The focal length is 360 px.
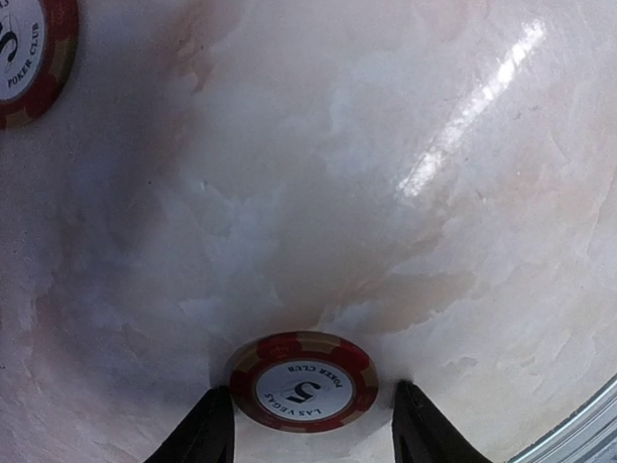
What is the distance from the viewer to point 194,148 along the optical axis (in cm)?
6.4

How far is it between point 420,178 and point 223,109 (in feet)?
0.13

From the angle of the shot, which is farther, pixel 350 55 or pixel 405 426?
pixel 405 426

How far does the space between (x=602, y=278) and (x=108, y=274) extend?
13.4 cm

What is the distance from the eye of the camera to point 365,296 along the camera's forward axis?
7.9 centimetres

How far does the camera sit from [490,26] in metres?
0.05

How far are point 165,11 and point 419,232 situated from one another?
0.219 feet

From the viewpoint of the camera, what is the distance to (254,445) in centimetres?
10.6

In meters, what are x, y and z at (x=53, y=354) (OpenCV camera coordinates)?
(-0.082, 0.040, 0.090)

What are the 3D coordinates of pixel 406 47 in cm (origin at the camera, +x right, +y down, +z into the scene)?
(1.8, -3.3, 5.7)

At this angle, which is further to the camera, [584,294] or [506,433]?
[506,433]

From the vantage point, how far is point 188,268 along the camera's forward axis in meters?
0.08

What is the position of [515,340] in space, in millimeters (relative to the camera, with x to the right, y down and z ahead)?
(59, 31, 87)

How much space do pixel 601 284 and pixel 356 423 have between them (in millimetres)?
86

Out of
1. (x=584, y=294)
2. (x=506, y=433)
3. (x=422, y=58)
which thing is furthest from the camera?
(x=506, y=433)

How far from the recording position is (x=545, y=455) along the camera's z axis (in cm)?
12.2

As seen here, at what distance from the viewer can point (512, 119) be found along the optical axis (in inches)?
2.43

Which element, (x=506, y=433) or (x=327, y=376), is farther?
(x=506, y=433)

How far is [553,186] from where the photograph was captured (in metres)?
0.07

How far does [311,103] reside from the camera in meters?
0.06

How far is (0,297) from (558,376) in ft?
0.61

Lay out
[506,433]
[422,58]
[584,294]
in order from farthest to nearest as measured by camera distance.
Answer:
[506,433] > [584,294] > [422,58]

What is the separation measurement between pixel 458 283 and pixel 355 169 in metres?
0.04
